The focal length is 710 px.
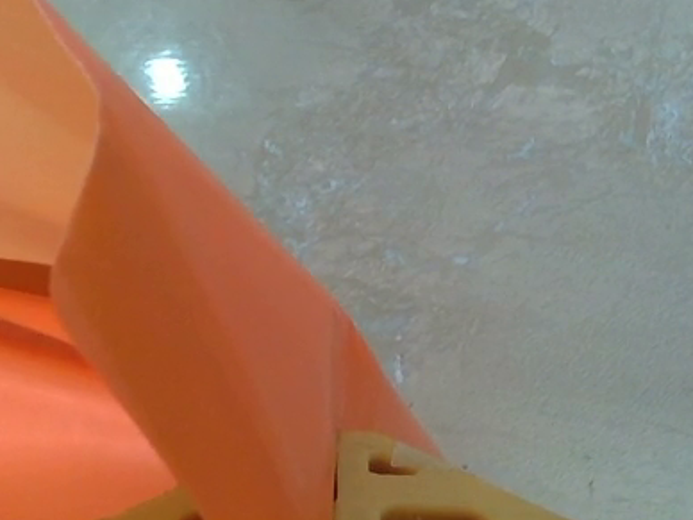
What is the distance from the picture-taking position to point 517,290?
254 mm

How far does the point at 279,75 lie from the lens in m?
0.315

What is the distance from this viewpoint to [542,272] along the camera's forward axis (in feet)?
0.833

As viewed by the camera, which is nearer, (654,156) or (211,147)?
(654,156)

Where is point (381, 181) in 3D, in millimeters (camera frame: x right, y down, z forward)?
(14, -32, 283)

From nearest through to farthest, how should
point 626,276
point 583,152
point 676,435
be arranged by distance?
point 676,435, point 626,276, point 583,152

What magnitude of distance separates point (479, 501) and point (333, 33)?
27.6cm

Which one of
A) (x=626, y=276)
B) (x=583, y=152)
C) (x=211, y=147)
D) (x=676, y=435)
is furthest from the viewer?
(x=211, y=147)

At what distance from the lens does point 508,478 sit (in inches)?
9.14

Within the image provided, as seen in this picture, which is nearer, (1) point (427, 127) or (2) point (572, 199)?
(2) point (572, 199)

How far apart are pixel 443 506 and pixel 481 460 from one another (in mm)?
170

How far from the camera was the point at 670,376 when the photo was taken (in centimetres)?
23.2

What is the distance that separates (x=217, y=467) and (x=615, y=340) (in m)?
0.205

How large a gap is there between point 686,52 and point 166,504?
0.272 meters

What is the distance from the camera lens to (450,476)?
81 millimetres

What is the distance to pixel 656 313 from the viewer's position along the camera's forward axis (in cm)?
24.0

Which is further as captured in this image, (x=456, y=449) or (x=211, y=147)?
(x=211, y=147)

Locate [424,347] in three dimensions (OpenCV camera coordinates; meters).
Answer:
(0.028, 0.031, 0.254)

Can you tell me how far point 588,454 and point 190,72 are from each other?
0.773 ft

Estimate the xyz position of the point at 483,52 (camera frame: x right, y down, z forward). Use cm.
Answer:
(5.8, -8.8, 29.4)

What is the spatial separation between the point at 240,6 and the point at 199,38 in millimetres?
26

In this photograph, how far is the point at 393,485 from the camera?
7.8cm

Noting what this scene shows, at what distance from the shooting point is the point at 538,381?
0.789 ft
